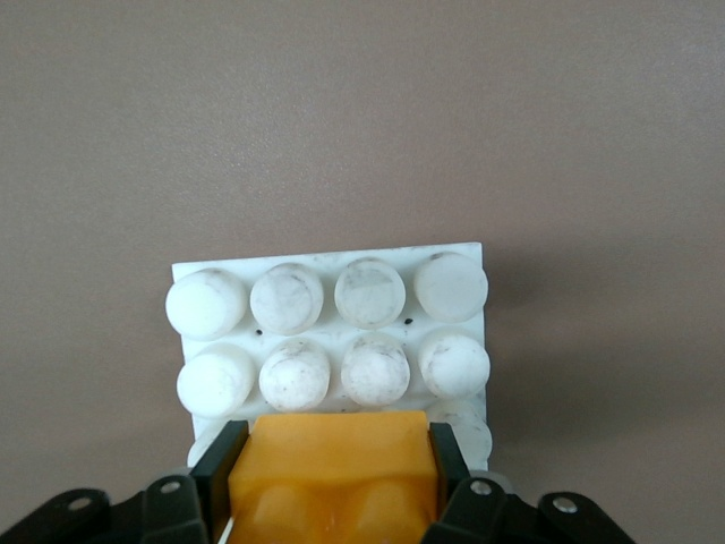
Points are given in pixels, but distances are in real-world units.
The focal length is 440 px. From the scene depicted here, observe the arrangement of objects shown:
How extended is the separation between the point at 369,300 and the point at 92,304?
12.1cm

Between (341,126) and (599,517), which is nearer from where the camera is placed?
(599,517)

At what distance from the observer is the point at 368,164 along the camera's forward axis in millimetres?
182

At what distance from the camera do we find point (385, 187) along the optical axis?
184mm

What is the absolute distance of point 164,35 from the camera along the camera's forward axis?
17.3cm

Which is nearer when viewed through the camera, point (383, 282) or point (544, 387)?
point (383, 282)

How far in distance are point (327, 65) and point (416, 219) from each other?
0.236 ft

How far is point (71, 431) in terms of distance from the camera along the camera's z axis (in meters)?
0.195

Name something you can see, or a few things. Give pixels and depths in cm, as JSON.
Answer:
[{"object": "yellow block", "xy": [332, 460], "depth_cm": 12.9}]

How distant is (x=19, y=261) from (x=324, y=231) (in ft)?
0.424

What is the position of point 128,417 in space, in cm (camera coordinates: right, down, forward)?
(-10.6, 6.3, 19.5)

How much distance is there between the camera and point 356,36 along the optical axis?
6.91 inches

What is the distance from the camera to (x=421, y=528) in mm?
112

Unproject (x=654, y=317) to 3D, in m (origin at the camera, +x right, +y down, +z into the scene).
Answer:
(0.130, 0.018, 0.196)

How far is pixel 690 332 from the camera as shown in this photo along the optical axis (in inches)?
7.76

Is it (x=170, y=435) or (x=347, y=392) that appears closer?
(x=347, y=392)

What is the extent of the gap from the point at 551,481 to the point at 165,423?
0.591 ft

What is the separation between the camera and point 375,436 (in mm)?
139
